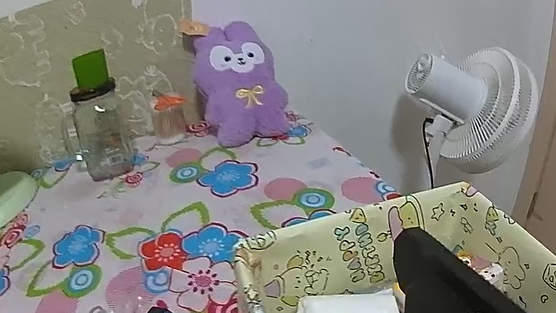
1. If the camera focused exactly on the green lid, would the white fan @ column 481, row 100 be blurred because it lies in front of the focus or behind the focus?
behind the focus
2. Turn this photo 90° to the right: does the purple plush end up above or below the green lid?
below
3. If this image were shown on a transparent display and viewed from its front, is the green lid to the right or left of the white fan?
left
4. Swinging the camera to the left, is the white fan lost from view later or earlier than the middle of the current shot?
earlier
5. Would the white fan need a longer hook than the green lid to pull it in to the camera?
yes
